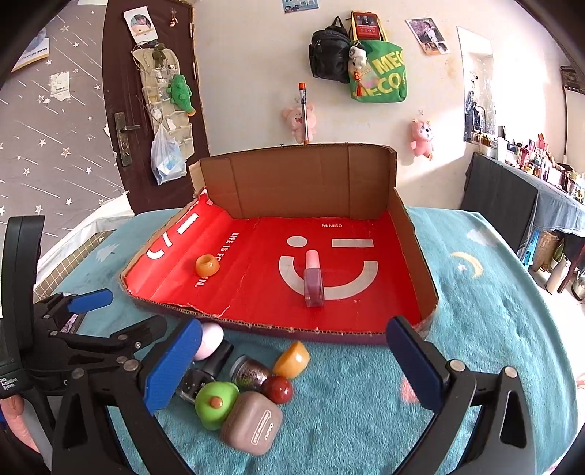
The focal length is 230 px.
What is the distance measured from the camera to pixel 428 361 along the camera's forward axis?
0.067m

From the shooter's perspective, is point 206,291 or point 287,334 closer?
point 287,334

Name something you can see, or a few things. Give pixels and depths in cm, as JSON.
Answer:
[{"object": "box", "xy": [413, 249], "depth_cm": 21.8}, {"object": "red ball", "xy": [278, 389], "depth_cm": 16.0}, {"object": "green apple", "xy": [216, 404], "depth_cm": 12.5}, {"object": "brown case", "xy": [252, 424], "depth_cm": 12.1}, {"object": "glitter bottle", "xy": [251, 373], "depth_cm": 16.9}, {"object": "egg", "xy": [211, 339], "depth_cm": 19.3}]

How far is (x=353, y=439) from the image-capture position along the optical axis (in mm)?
130

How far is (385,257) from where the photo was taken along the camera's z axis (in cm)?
30.0

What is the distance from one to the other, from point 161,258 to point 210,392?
9.72 inches

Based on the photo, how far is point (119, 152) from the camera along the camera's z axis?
680 mm

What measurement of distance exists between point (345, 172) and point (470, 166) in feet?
4.661

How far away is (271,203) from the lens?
1.362 ft

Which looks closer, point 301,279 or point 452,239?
point 301,279

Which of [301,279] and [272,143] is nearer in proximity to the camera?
[301,279]

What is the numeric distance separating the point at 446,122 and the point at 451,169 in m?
0.332

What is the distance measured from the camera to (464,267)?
26.9cm

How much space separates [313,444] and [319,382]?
0.199 ft

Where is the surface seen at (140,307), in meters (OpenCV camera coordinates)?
(-0.217, 0.076, 0.259)

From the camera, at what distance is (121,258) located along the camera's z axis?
38.6cm

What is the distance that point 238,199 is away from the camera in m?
0.424

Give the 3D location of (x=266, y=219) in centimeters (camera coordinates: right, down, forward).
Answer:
(-5.1, -6.7, 42.8)
